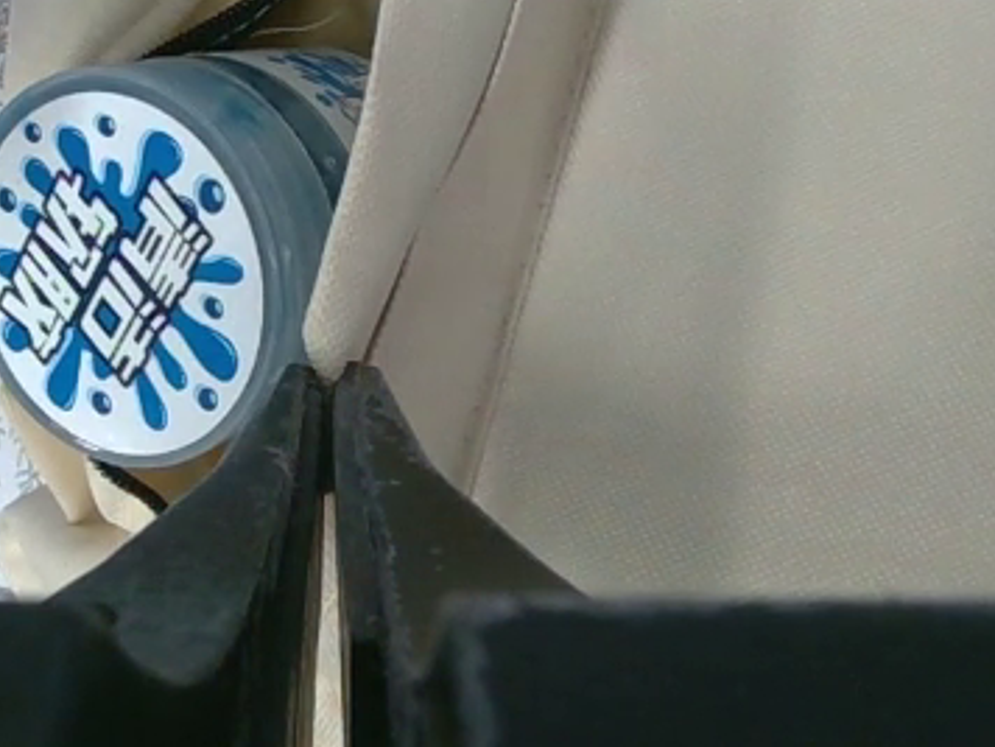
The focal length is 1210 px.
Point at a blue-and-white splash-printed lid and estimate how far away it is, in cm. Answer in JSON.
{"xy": [146, 219], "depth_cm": 18.4}
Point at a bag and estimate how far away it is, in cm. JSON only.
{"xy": [920, 247], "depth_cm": 17.9}
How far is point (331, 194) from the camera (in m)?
0.18
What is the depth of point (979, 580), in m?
0.17
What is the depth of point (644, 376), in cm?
19.7
